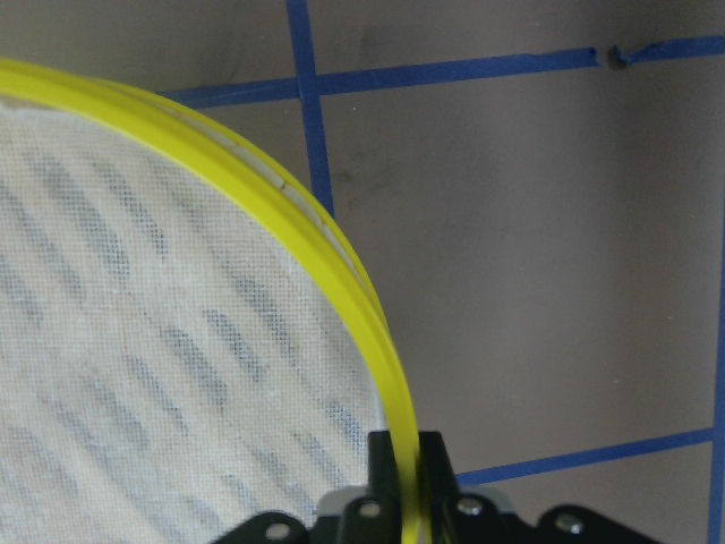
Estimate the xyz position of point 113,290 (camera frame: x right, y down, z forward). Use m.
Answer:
(-0.081, 0.007, 0.166)

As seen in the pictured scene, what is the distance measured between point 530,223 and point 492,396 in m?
0.106

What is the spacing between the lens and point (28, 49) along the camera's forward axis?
244 millimetres

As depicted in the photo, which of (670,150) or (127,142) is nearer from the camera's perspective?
(127,142)

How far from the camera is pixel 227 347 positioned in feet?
0.565

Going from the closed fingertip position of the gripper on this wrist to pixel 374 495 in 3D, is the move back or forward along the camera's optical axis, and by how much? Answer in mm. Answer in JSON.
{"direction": "back", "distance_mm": 41}

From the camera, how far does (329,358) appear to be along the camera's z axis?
0.558ft

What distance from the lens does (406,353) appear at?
0.991ft

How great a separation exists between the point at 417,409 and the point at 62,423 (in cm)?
19.1

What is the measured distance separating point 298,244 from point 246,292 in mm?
52

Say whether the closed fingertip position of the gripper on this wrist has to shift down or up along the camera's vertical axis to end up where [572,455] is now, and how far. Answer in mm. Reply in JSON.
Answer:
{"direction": "down", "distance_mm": 59}

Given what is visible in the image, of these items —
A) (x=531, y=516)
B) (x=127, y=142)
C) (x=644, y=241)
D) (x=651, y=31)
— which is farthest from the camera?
(x=531, y=516)

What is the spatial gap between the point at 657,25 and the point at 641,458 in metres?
0.262

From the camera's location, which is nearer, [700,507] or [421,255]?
[421,255]

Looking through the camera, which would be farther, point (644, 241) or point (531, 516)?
point (531, 516)

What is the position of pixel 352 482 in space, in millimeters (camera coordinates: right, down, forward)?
(-6, 75, 184)

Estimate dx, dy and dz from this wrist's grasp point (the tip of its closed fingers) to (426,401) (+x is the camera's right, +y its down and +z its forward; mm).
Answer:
(23, 19, 152)

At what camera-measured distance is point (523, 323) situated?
308 millimetres

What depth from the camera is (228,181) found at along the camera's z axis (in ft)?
0.382

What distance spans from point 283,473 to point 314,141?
16.2 centimetres

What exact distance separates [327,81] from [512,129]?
0.333ft

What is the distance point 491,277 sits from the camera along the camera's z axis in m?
0.299

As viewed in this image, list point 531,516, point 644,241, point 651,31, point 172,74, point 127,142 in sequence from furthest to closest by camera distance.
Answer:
point 531,516 > point 644,241 > point 651,31 > point 172,74 > point 127,142

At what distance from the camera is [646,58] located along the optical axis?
28.2 cm

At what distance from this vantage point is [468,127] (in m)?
0.278

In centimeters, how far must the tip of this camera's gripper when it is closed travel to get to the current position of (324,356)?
4.2

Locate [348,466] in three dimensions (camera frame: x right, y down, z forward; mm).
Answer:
(-7, 68, 181)
